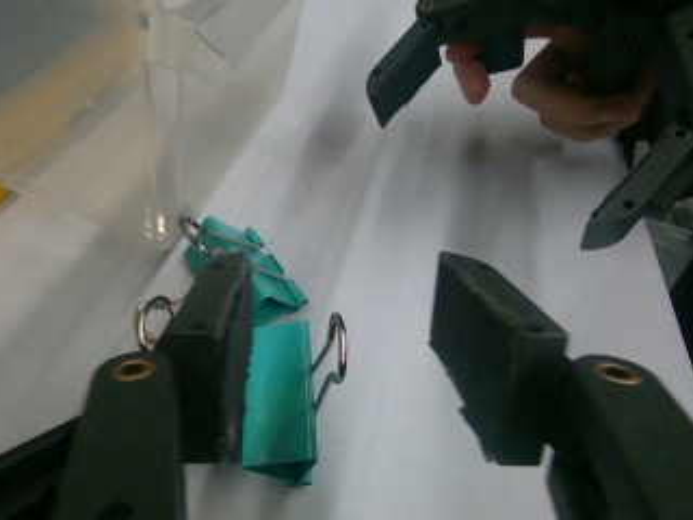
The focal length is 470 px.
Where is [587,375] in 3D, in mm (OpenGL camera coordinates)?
(34, -16, -69)

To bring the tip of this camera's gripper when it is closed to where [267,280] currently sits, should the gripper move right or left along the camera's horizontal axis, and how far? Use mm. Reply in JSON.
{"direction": "left", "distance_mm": 28}

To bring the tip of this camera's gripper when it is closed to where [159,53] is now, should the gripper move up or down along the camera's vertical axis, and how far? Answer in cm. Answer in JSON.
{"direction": "up", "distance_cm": 5.1}

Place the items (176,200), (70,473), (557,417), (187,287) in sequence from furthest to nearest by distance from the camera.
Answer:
1. (187,287)
2. (176,200)
3. (557,417)
4. (70,473)

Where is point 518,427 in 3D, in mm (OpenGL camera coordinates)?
(27, -27, -78)

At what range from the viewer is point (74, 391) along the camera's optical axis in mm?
140

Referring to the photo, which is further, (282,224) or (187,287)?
(282,224)

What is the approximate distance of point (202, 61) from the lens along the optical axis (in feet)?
0.32

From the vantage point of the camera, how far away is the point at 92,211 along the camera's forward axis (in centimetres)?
14.6

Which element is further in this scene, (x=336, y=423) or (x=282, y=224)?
(x=282, y=224)

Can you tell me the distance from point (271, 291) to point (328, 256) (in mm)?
44

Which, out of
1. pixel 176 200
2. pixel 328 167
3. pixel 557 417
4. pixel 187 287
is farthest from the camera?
pixel 328 167

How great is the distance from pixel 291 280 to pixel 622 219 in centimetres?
10.9

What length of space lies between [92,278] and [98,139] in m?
0.06

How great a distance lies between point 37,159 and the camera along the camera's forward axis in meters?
0.13

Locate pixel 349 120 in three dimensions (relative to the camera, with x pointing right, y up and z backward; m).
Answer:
(0.001, 0.078, -0.263)

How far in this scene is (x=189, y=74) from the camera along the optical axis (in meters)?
0.10

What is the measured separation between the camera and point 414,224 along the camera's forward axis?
223mm

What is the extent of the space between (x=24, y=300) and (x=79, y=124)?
0.07m

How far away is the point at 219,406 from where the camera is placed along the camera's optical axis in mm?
73

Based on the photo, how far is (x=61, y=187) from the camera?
0.462 feet

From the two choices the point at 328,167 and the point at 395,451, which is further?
the point at 328,167

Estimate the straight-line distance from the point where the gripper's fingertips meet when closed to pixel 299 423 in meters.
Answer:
0.04

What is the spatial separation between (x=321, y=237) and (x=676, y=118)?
13.0cm

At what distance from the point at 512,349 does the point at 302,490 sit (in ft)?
0.31

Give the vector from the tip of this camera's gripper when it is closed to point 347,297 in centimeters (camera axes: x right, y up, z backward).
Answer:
(0.0, -0.9, -7.5)

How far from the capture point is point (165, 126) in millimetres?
115
